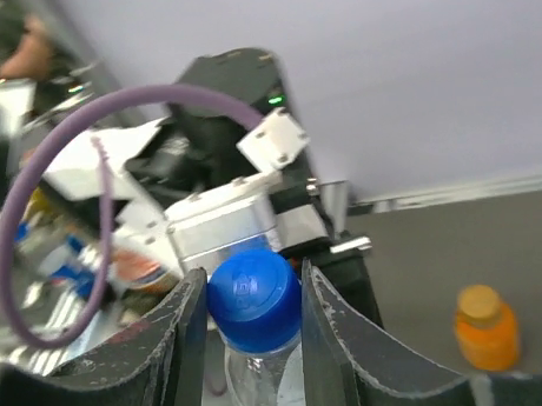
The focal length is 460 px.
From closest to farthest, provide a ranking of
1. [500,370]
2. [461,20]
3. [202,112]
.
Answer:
[202,112] < [500,370] < [461,20]

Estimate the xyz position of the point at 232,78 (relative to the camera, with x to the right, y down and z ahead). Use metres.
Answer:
(-0.020, -0.066, 0.246)

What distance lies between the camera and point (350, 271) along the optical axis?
0.21 metres

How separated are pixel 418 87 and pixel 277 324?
2.055 feet

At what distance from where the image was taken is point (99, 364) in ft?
0.25

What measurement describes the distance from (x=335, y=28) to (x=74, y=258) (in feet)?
1.84

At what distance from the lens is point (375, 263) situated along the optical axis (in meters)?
0.69

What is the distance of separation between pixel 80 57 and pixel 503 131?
2.092 ft

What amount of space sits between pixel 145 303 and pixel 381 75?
0.52 metres

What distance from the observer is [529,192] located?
2.174ft

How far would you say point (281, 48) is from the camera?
643mm

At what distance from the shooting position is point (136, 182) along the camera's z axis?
1.139 feet

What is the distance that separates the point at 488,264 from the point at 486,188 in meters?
0.17

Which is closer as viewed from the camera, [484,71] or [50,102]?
[484,71]

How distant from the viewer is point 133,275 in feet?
2.46

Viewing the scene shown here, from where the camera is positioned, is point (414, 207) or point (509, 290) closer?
point (509, 290)

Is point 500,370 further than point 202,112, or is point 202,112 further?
point 500,370

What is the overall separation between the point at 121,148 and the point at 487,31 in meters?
0.47

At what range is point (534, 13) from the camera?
0.55 m

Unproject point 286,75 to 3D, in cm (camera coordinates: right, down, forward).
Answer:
(2.3, -18.5, 67.7)

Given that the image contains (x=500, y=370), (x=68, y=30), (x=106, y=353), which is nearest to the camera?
(x=106, y=353)

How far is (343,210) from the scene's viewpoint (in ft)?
2.58

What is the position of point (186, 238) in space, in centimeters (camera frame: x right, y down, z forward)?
(-3.2, 1.3, 17.3)
